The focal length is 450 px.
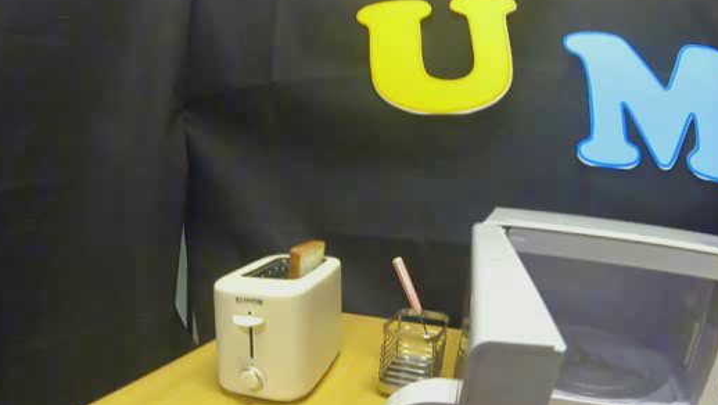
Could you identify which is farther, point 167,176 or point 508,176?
point 167,176

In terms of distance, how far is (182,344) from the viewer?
0.974 meters

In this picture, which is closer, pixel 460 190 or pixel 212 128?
pixel 460 190

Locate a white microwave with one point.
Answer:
(663, 334)

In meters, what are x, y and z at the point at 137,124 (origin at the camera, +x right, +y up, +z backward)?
(-0.454, 0.217, -0.887)

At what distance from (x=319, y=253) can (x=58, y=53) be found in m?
0.683

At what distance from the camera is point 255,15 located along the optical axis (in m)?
0.976

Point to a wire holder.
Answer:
[415, 347]

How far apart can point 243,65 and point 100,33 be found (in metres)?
0.330

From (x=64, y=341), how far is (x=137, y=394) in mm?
302

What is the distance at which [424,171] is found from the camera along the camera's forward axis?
2.767ft

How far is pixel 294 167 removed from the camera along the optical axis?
94.2 cm

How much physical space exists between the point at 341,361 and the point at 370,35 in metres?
0.712

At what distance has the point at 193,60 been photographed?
1.028 m

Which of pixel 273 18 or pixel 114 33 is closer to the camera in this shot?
pixel 114 33

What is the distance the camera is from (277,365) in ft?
1.601

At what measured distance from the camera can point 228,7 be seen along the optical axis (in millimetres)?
1002

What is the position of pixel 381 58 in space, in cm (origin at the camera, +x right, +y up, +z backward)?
(5.5, 33.3, -87.2)

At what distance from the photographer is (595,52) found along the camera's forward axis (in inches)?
27.88

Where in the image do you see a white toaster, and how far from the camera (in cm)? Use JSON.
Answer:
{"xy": [277, 326], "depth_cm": 48.4}
